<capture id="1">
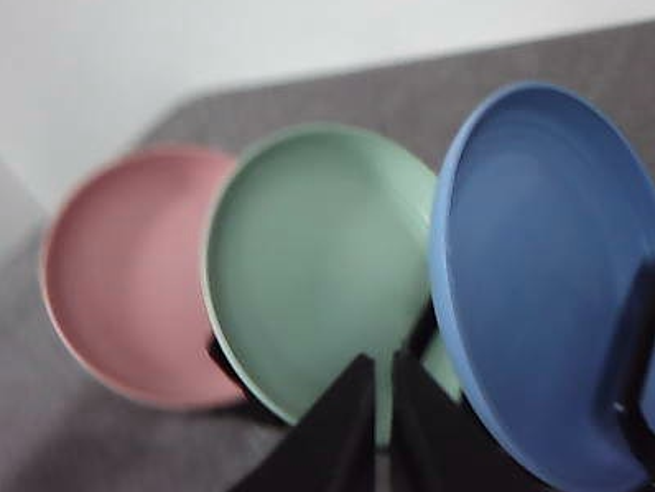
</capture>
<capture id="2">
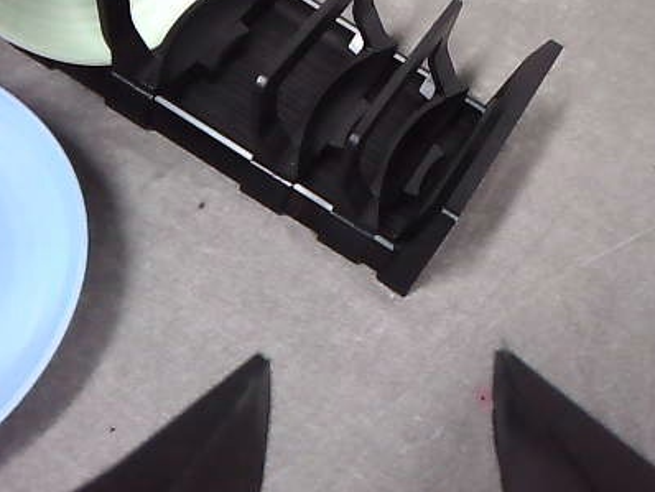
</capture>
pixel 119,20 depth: 12.7 in
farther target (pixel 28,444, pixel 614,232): pixel 614,232
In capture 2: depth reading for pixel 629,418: 13.5 in
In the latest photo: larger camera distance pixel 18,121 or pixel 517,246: pixel 517,246
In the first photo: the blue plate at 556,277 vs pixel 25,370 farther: pixel 25,370
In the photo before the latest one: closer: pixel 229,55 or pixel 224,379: pixel 224,379
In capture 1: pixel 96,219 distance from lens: 21.9 in
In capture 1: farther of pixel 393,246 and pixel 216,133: pixel 216,133
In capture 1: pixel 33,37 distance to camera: 47.0 in
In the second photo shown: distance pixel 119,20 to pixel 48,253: 4.1 in
